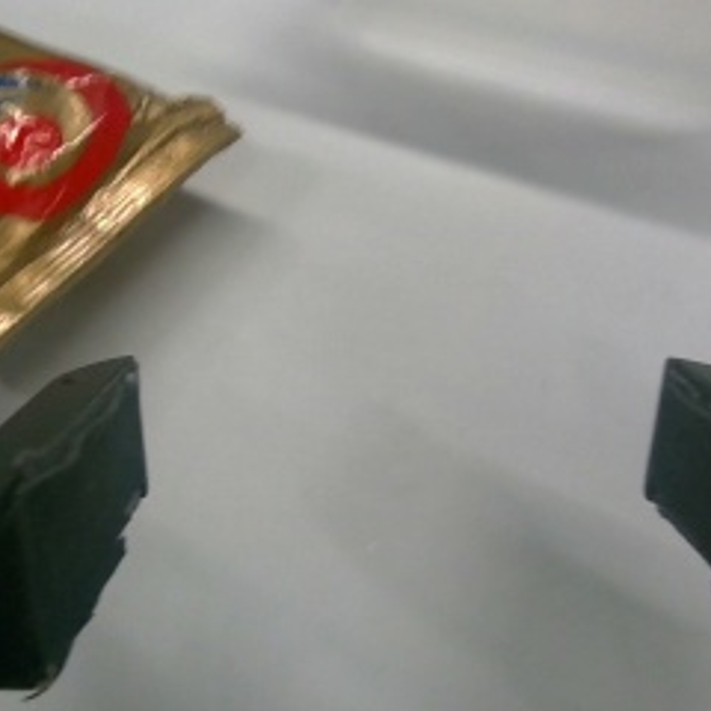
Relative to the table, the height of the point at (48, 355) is 0.000 m.
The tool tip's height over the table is 0.032 m.
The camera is 0.134 m above the table.
